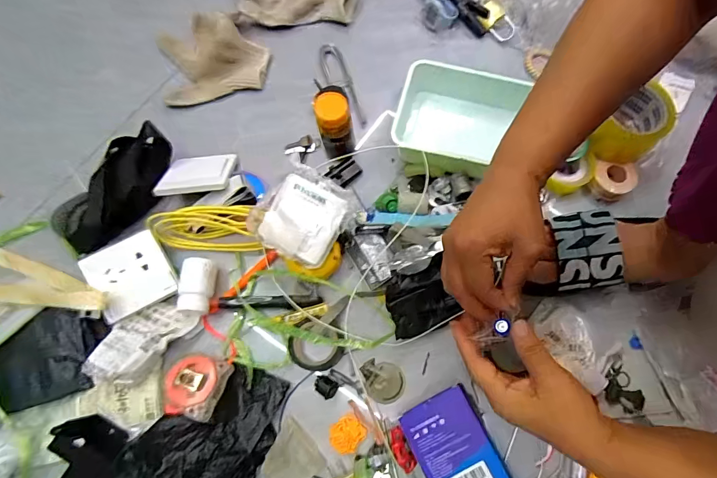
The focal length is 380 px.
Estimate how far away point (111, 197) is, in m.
0.46
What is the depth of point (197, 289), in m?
0.46
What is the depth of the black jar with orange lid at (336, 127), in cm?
50.2
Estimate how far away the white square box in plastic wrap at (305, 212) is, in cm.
46.1
